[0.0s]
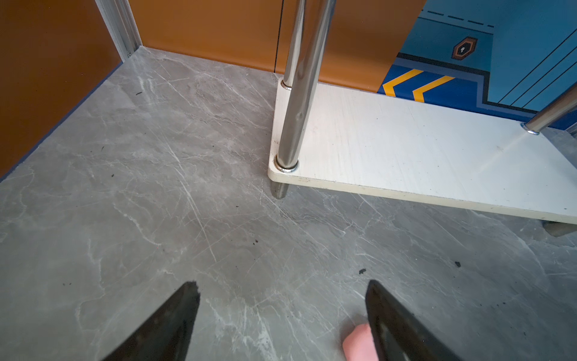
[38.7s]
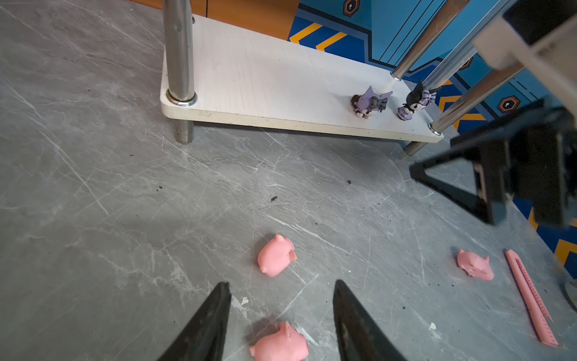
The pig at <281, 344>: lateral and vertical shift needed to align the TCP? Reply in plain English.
0.001 metres right and 0.108 metres down, then it's aligned.

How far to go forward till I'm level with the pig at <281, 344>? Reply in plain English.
Around 0.033 metres to go.

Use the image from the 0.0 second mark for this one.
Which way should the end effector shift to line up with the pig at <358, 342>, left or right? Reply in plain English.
Going by the photo, right.

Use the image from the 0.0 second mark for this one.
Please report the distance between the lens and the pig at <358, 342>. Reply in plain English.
Depth: 0.191 metres.

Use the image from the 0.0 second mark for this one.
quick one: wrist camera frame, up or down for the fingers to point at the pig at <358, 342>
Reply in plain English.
Down, in the camera frame.

